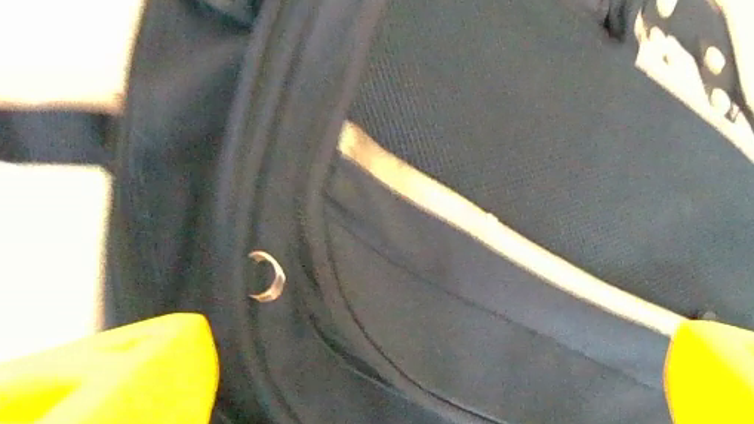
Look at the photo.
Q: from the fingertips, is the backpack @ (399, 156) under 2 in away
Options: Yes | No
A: No
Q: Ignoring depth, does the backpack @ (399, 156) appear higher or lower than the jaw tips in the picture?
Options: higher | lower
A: higher
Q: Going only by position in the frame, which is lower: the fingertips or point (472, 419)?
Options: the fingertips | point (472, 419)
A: point (472, 419)
